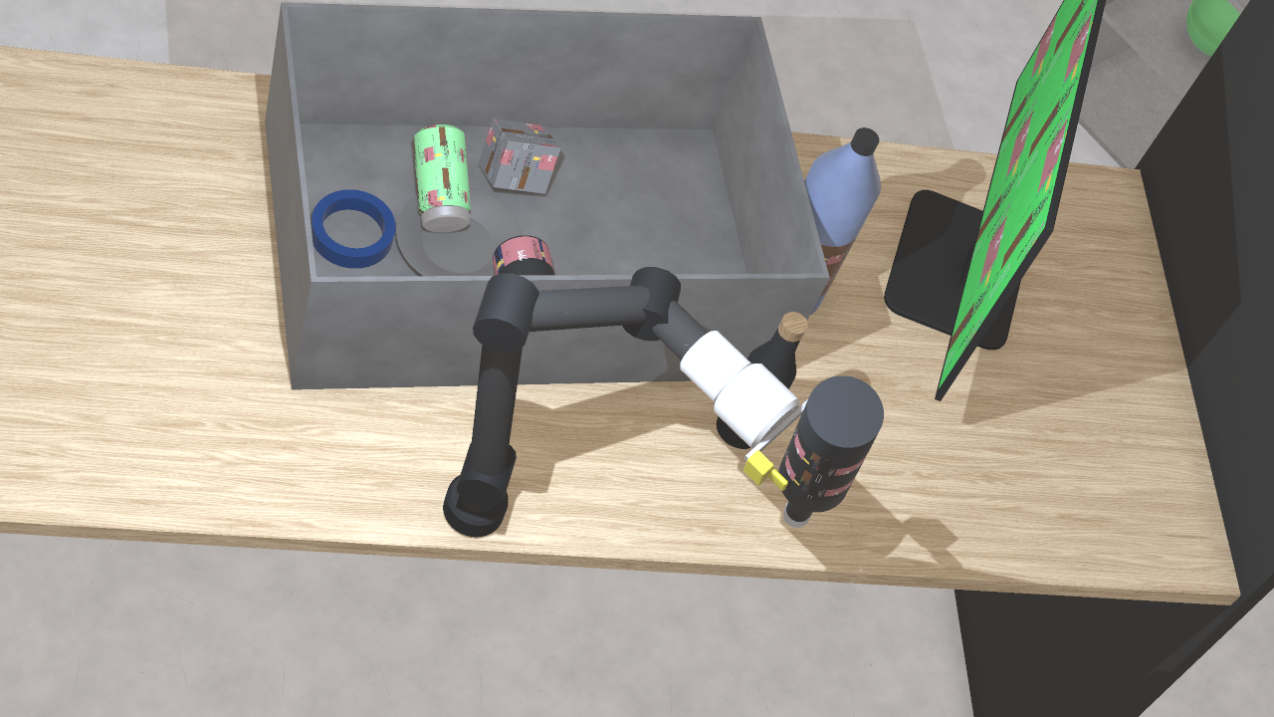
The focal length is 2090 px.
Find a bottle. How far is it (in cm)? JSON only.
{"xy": [829, 446], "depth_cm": 202.9}
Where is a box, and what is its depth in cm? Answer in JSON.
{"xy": [519, 156], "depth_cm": 260.0}
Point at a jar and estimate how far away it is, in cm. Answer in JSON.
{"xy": [442, 178], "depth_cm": 255.5}
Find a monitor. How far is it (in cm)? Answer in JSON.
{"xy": [998, 243], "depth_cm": 250.7}
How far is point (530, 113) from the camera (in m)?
2.71
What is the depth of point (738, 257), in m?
2.69
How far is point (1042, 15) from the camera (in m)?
4.32
